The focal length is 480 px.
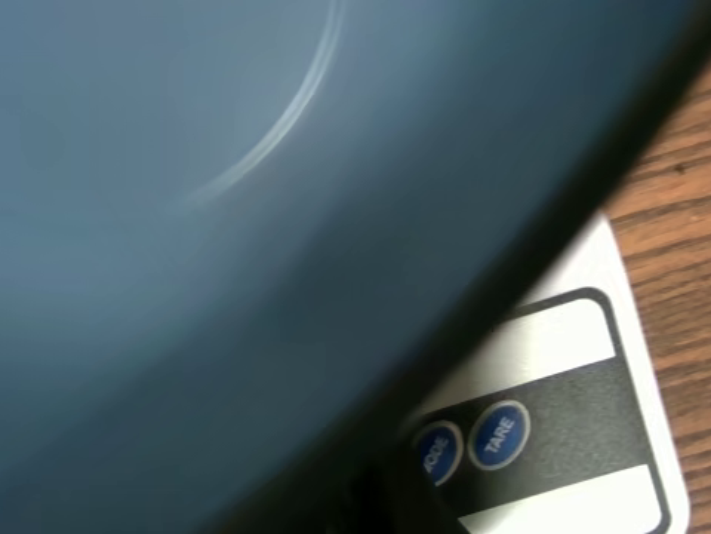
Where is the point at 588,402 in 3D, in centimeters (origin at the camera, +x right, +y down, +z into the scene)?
(4.8, 2.8, 9.7)

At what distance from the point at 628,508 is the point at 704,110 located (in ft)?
0.311

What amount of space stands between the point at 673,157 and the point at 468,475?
3.55 inches

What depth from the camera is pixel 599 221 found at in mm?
96

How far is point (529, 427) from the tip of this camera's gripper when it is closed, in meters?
0.033

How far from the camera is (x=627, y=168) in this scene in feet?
0.378

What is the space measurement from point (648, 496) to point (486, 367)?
4.4 centimetres

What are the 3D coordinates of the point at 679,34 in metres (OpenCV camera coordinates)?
(0.080, -0.058, 0.115)

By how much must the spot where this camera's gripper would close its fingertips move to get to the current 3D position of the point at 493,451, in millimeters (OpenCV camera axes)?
(26, 5, 4)

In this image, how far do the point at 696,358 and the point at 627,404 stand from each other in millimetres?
31

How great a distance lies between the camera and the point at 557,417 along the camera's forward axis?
0.320ft

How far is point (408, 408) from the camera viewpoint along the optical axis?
0.333 ft

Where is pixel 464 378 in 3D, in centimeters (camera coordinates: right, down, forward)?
(2.3, 2.3, 9.9)

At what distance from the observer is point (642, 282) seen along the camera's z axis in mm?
114

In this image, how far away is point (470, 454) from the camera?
99 millimetres

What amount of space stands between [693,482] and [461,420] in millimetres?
63

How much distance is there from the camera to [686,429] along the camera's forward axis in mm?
111

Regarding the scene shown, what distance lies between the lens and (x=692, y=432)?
111 millimetres

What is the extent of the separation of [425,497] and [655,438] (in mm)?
63

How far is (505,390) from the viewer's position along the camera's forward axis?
0.098 m
